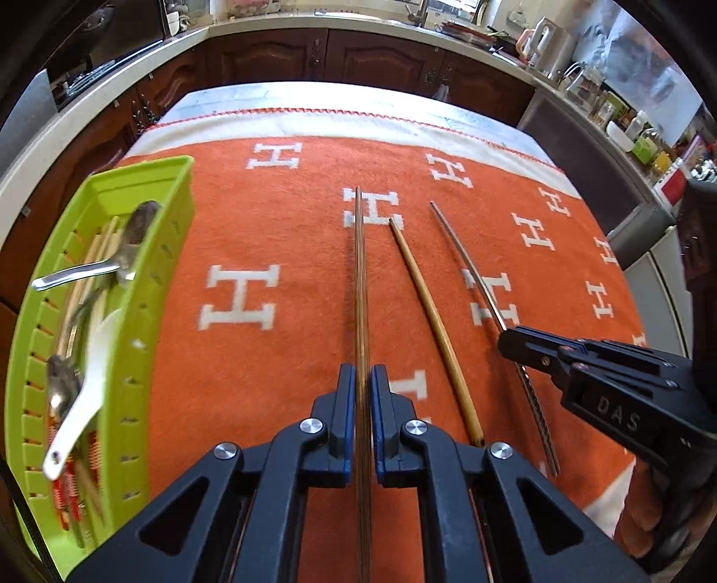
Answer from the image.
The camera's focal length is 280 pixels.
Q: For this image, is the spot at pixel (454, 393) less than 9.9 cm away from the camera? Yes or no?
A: no
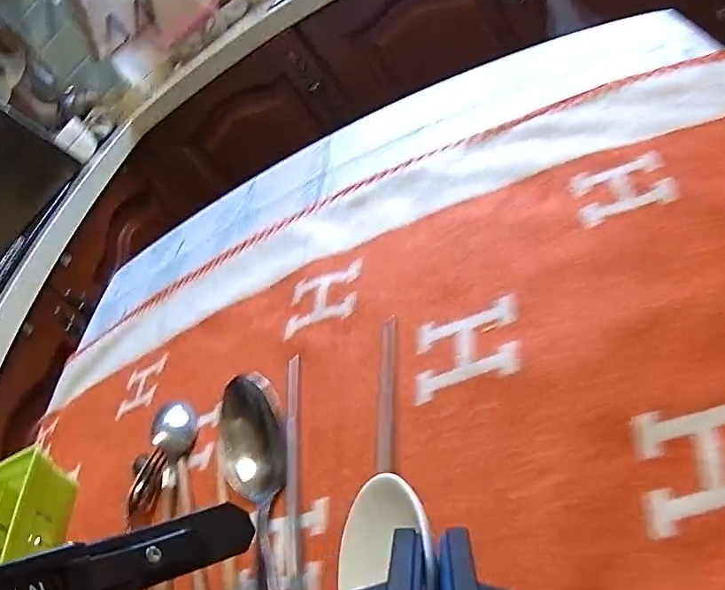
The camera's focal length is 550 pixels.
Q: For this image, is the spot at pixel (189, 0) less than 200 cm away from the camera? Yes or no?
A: yes
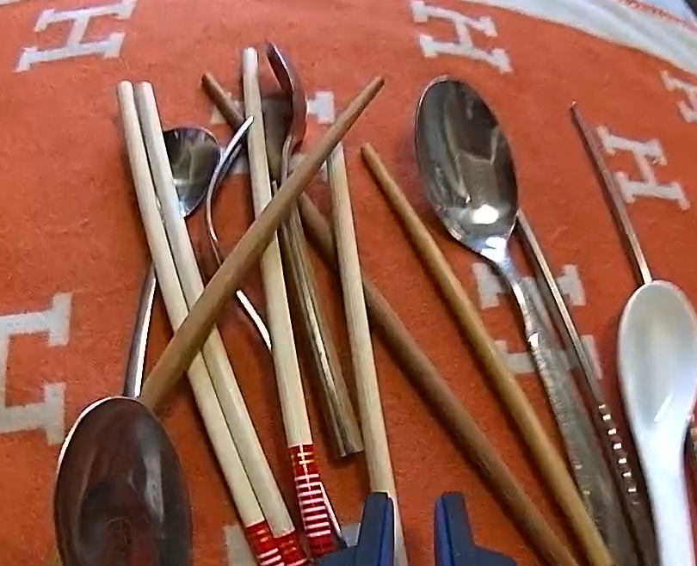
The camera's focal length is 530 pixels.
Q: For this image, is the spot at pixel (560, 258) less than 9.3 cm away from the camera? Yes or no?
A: no
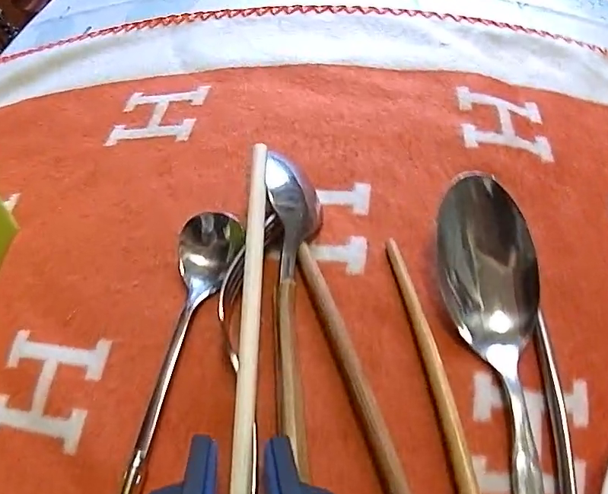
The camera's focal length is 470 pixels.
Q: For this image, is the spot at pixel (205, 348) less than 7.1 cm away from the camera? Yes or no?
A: no
